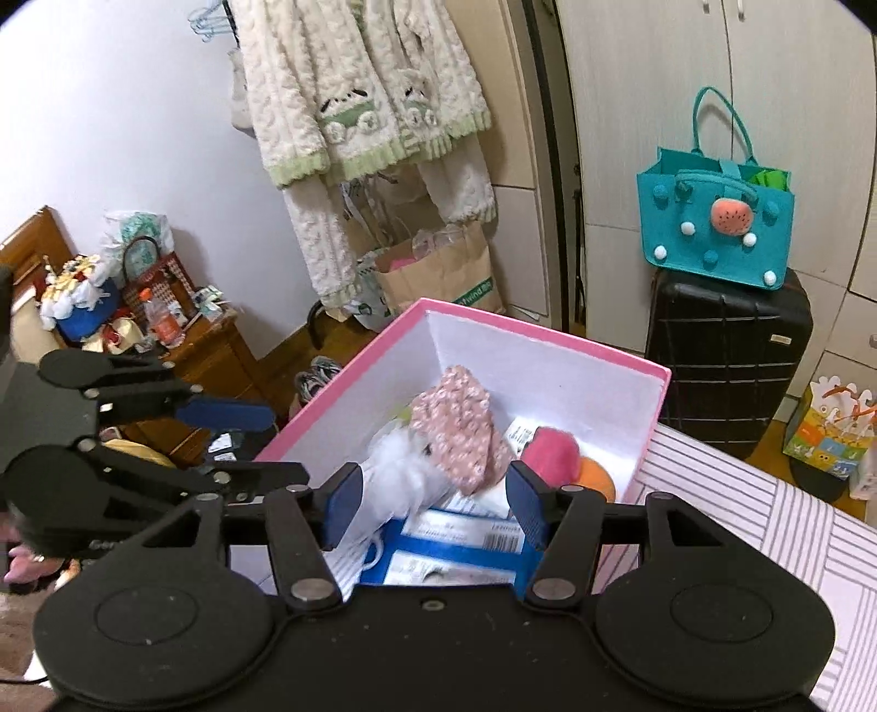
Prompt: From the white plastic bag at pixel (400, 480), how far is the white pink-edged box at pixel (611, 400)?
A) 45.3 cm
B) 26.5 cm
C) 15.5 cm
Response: C

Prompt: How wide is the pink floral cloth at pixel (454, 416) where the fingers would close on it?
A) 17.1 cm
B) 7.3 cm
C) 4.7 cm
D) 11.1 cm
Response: C

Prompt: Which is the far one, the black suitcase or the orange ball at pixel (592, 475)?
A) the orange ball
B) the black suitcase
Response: B

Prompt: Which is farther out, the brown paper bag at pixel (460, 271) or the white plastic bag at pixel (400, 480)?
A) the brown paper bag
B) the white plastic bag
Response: A

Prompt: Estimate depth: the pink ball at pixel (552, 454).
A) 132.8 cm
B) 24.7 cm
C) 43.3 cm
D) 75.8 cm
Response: B

